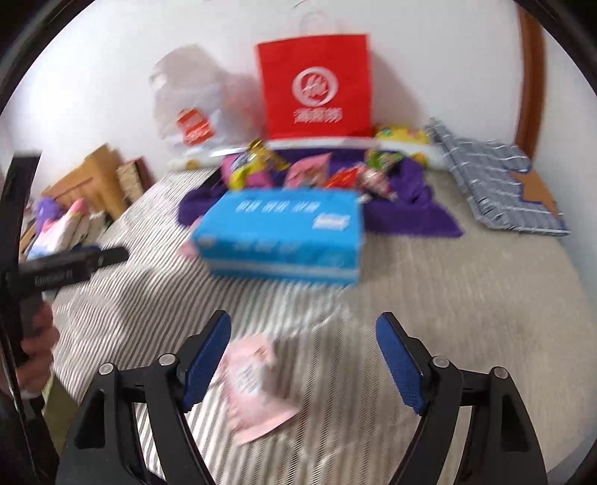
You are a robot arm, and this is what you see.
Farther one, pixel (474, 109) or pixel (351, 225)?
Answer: Pixel (474, 109)
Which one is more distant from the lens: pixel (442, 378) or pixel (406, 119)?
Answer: Pixel (406, 119)
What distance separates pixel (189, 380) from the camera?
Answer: Approx. 6.2cm
